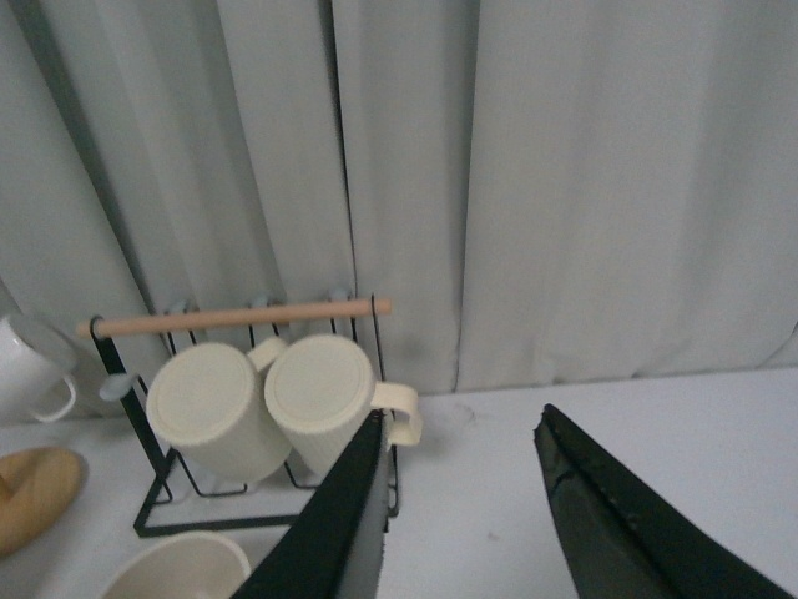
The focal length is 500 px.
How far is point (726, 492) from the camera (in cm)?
42.4
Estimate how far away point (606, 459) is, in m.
0.080
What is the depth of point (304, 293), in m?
0.438
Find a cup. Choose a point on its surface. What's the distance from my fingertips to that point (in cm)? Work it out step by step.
Where the fingertips would meet: at (438, 417), depth ~ 10.0 cm
Cup: at (38, 358), depth ~ 39.6 cm
Forward = object depth - fingertip depth = 39.6 - 10.0 = 29.6 cm
Right of the fingertips ~ -29.9 cm
Down from the fingertips ~ 2.0 cm
Straight-line distance = sqrt(forward**2 + right**2 + down**2) = sqrt(29.6**2 + (-29.9)**2 + 2.0**2) = 42.1 cm
